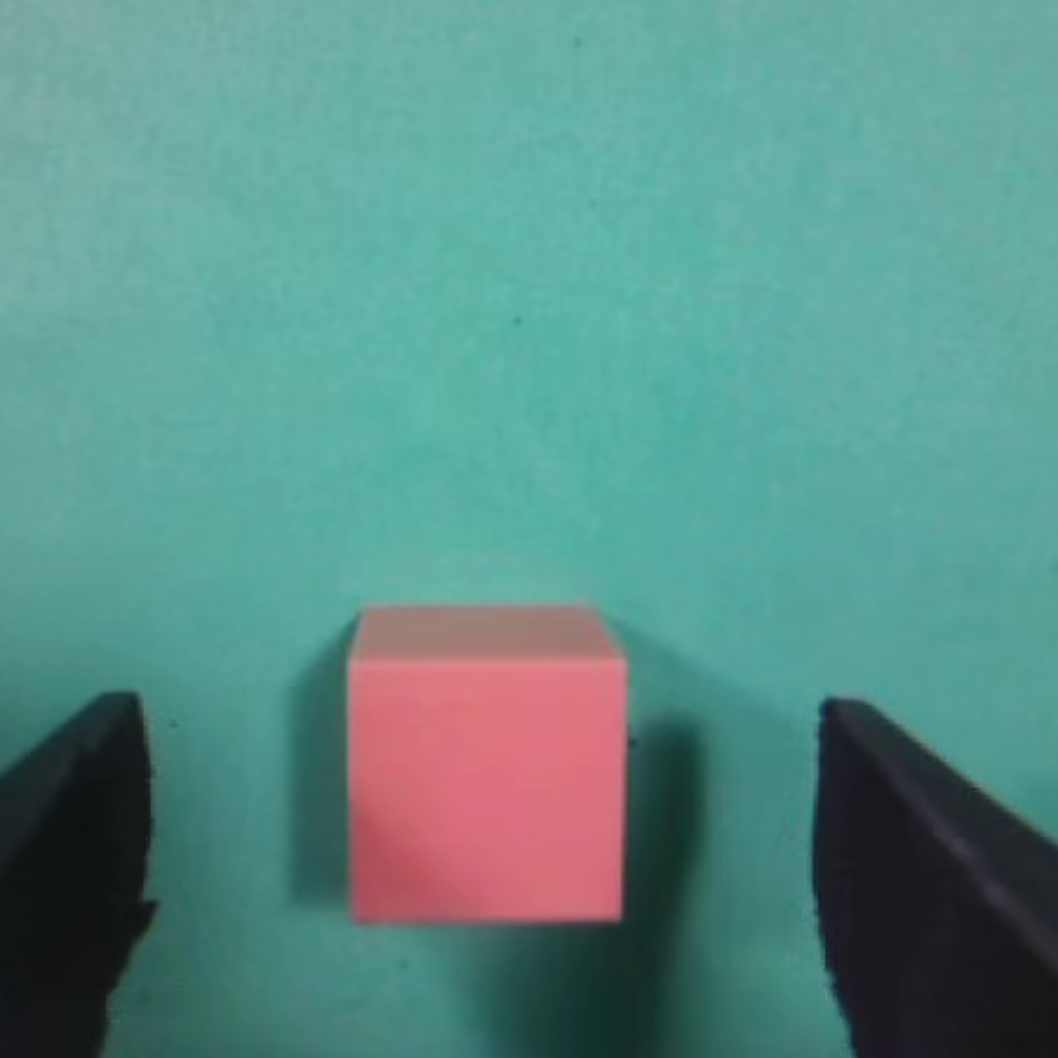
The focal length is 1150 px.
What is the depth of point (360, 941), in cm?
17.7
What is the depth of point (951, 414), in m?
0.174
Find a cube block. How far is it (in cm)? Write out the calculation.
Location: (483, 762)
Endpoints: (487, 607), (487, 922)
Span in the image = 922 - 607 = 315 px
True span ~ 4.2 cm
Distance = focal length * true span / span in the image = 1150 * 4.2 / 315 = 15.3 cm
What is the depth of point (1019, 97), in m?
0.170
